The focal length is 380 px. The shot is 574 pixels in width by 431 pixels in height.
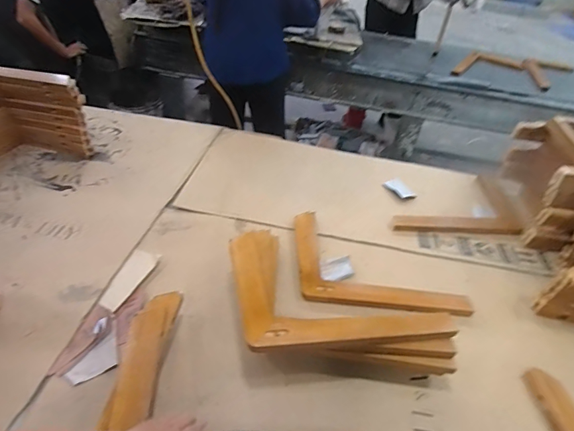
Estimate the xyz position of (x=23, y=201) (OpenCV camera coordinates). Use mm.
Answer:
(-819, -43, 1203)

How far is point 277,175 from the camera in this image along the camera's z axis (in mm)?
1371

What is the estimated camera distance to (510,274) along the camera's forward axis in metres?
1.117

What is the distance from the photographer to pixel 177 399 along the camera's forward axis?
795mm

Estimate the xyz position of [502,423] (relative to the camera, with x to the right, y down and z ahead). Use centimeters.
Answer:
(45.6, 43.9, 80.2)

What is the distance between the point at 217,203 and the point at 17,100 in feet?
2.595

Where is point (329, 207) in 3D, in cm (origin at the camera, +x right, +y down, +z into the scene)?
(14.1, -2.6, 126.7)

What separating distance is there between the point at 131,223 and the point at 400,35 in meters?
2.167

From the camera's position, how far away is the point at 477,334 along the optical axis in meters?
0.950

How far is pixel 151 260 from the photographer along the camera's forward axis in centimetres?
101.8

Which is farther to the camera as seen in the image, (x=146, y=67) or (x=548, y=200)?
(x=146, y=67)

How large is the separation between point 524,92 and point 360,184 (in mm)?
1328

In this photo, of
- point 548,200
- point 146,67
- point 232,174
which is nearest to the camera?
point 548,200

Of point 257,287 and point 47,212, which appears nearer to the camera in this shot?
point 257,287

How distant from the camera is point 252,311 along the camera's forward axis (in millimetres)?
804

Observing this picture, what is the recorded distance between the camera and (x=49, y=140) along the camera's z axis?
4.641 feet

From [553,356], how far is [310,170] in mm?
904

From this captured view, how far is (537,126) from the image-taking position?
123.8cm

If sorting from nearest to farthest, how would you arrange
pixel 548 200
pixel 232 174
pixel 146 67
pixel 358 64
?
pixel 548 200
pixel 232 174
pixel 358 64
pixel 146 67

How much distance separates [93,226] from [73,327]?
0.333 metres

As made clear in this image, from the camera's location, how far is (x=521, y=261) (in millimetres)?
1158

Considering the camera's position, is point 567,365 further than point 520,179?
No

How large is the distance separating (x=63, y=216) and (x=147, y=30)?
4.474 ft
